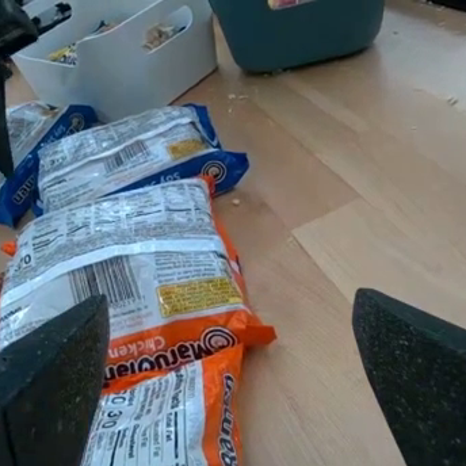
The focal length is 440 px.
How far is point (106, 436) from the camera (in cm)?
15.1
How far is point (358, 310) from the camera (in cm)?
10.1
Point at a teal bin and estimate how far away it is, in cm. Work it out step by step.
Pixel: (316, 31)
Endpoints: (225, 35), (375, 35)
Size in pixels = 375 − 225 = 150 px
Physical size ≈ 12.5 cm
Depth = focal length × physical size ÷ size in pixels = 440 × 12.5 ÷ 150 = 36.7 cm
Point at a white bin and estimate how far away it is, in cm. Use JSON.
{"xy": [126, 80], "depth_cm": 35.5}
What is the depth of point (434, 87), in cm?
31.0
